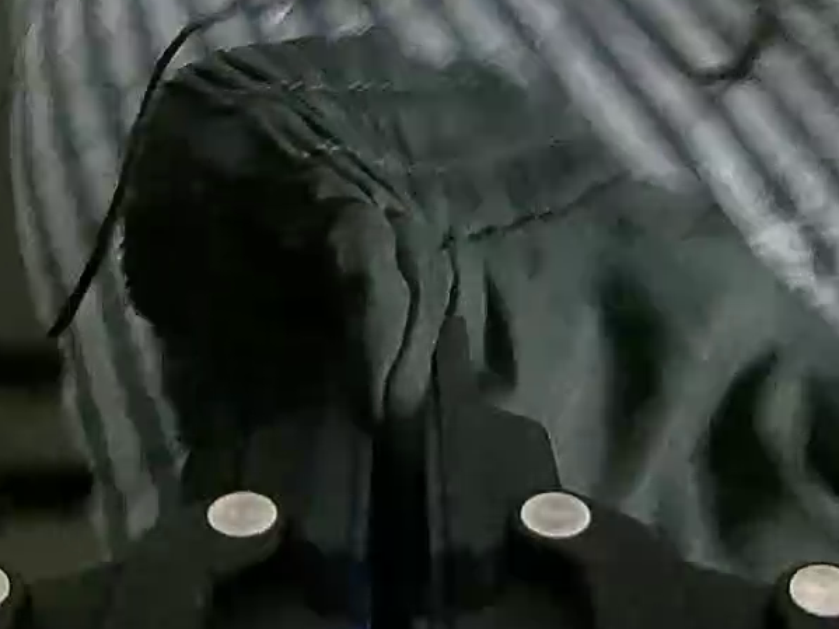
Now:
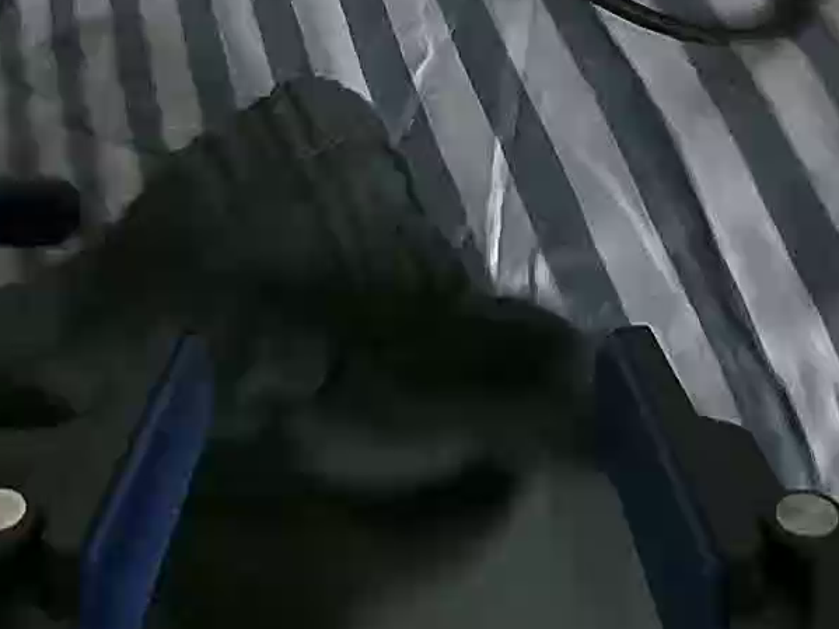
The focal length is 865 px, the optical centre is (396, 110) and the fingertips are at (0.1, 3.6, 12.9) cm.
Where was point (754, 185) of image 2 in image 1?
[728, 160]
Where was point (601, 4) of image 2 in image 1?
[624, 64]
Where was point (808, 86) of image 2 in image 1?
[754, 106]
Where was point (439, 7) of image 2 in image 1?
[528, 61]
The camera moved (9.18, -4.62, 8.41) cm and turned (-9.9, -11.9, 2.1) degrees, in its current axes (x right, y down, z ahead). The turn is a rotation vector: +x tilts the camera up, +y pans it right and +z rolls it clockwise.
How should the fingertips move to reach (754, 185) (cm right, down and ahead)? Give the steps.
Match in image 1: (728, 160)
Lens distortion: significant, but it mostly cancels in the depth
With the camera's turn undone = (728, 160) rotated by (9.9, 11.9, -2.1) degrees = (958, -11)
Parallax in x = 958 − 754 = 204 px
Pixels from centre = 958 − 396 = 562 px
Depth = (focal length × move right − pixels from centre × move ahead) ÷ parallax = (865 × 9.18 − 562 × 8.41) ÷ 204 = (7940.7 − 4726.42) ÷ 204 = 3214.28 ÷ 204 = 15.8 cm
Right of the camera ≈ 6.9 cm
Down from the camera ≈ 1.5 cm
Offset = (right, down, depth) − fingertips = (6.9, 1.5, 15.8) − (0.1, 3.6, 12.9) = (6.8, -2.1, 2.9) cm
Would closing now pinch that exact spot? no
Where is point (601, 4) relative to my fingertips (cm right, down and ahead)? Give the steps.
Match in image 1: (624, 64)
Lens distortion: small
With the camera's turn undone = (624, 64) rotated by (9.9, 11.9, -2.1) degrees = (835, -113)
Parallax in x = 835 − 601 = 234 px
Pixels from centre = 835 − 396 = 439 px
Depth = (focal length × move right − pixels from centre × move ahead) ÷ parallax = (865 × 9.18 − 439 × 8.41) ÷ 234 = (7940.7 − 3691.99) ÷ 234 = 4248.71 ÷ 234 = 18.2 cm
Right of the camera = (x − centre x) × depth ÷ focal length = (601 − 396) × 18.2 ÷ 865 = 4.3 cm
Down from the camera = (y − centre y) × depth ÷ focal length = (4 − 110) × 18.2 ÷ 865 = -2.2 cm
Offset = (right, down, depth) − fingertips = (4.3, -2.2, 18.2) − (0.1, 3.6, 12.9) = (4.2, -5.8, 5.3) cm
Would closing now pinch that exact spot? no
